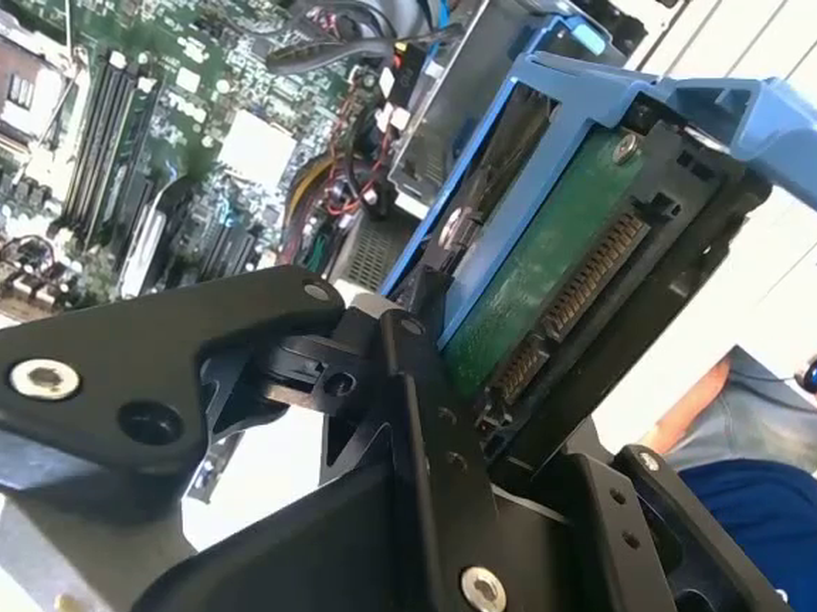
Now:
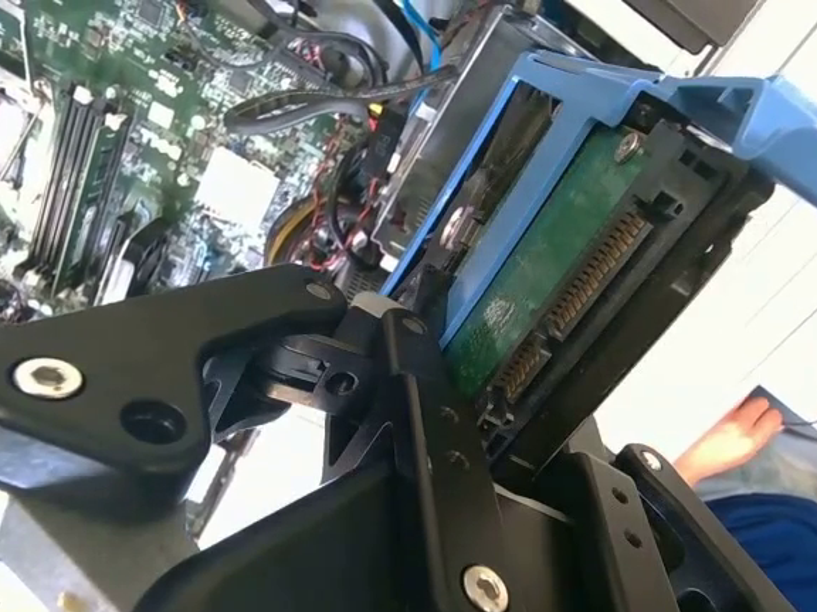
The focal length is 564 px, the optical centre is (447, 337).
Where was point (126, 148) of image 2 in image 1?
[155, 111]
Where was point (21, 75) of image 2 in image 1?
[62, 42]
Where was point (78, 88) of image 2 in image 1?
[114, 53]
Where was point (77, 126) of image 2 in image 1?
[110, 90]
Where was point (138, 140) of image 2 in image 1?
[166, 104]
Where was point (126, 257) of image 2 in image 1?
[159, 207]
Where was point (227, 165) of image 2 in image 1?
[248, 127]
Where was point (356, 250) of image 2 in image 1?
[369, 203]
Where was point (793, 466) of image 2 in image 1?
[778, 435]
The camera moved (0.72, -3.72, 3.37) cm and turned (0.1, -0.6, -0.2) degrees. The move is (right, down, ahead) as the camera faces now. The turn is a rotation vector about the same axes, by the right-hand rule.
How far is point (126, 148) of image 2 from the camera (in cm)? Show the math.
Same point in image 1: (155, 111)
Lens distortion: small
With the camera's turn undone = (155, 111) rotated by (-0.1, 0.6, 0.2) degrees = (163, 112)
Disparity in x = 163 − 126 = 37 px
Pixels from centre = 163 − 447 = -284 px
Depth = (focal length × move right − pixels from centre × move ahead) / disparity = (564 × 0.72 − (-284) × 3.37) / 37 = (406.08 − (-957.08)) / 37 = 1363.16 / 37 = 36.8 cm
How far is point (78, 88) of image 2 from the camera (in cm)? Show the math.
Same point in image 1: (114, 53)
Lens distortion: small
With the camera's turn undone = (114, 53) rotated by (-0.1, 0.6, 0.2) degrees = (123, 55)
Disparity in x = 123 − 78 = 45 px
Pixels from centre = 123 − 447 = -324 px
Depth = (focal length × move right − pixels from centre × move ahead) / disparity = (564 × 0.72 − (-324) × 3.37) / 45 = (406.08 − (-1091.88)) / 45 = 1497.96 / 45 = 33.3 cm
